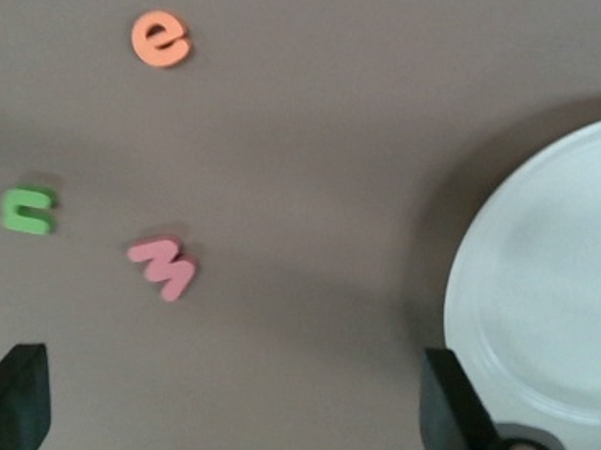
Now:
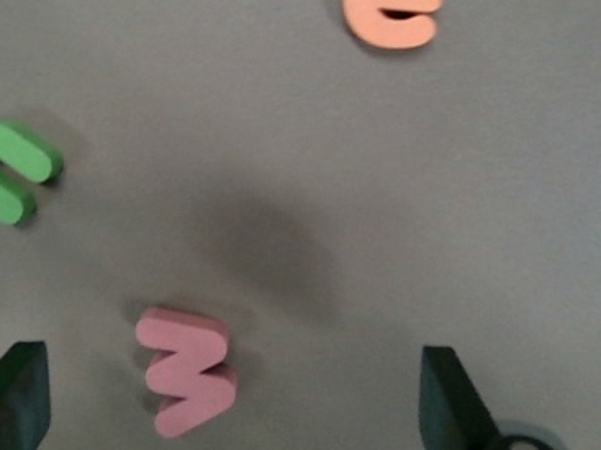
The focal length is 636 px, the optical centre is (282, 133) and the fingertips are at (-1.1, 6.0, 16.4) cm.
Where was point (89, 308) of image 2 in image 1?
[103, 255]
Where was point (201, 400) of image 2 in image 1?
[179, 276]
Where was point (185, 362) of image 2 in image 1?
[160, 261]
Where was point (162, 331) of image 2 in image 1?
[141, 251]
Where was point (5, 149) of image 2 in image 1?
[23, 199]
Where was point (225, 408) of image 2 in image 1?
[192, 275]
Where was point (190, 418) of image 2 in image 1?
[178, 287]
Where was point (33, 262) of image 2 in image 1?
[66, 246]
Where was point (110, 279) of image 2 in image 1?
[106, 237]
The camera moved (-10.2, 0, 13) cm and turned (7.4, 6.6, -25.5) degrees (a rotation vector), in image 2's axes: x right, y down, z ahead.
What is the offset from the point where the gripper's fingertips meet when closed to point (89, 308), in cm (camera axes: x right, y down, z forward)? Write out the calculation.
Match in image 1: (103, 255)
Lens distortion: small
Without the rotation = (103, 255) rotated by (-7.4, -6.6, 25.5) degrees = (-40, 234)
Disparity in x = -40 − 89 = -129 px
Pixels from centre = -40 − 282 = -322 px
Depth = (focal length × move right − pixels from centre × move ahead) / disparity = (636 × (-10.2) − (-322) × 13) / (-129) = (-6487.2 − (-4186)) / (-129) = -2301.2 / (-129) = 17.8 cm
Right of the camera = (x − centre x) × depth / focal length = (89 − 282) × 17.8 / 636 = -5.4 cm
Down from the camera = (y − centre y) × depth / focal length = (308 − 133) × 17.8 / 636 = 4.9 cm
From the fingertips = (right, down, depth) − fingertips = (-5.4, 4.9, 17.8) − (-1.1, 6.0, 16.4) = (-4.3, -1.1, 1.4) cm
Between the fingers? no
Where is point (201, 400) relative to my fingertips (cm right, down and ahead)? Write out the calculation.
Match in image 1: (179, 276)
Lens distortion: small
Without the rotation = (179, 276) rotated by (-7.4, -6.6, 25.5) degrees = (25, 289)
Disparity in x = 25 − 201 = -176 px
Pixels from centre = 25 − 282 = -257 px
Depth = (focal length × move right − pixels from centre × move ahead) / disparity = (636 × (-10.2) − (-257) × 13) / (-176) = (-6487.2 − (-3341)) / (-176) = -3146.2 / (-176) = 17.9 cm
Right of the camera = (x − centre x) × depth / focal length = (201 − 282) × 17.9 / 636 = -2.3 cm
Down from the camera = (y − centre y) × depth / focal length = (400 − 133) × 17.9 / 636 = 7.5 cm
From the fingertips = (right, down, depth) − fingertips = (-2.3, 7.5, 17.9) − (-1.1, 6.0, 16.4) = (-1.2, 1.5, 1.5) cm
Between the fingers? maybe
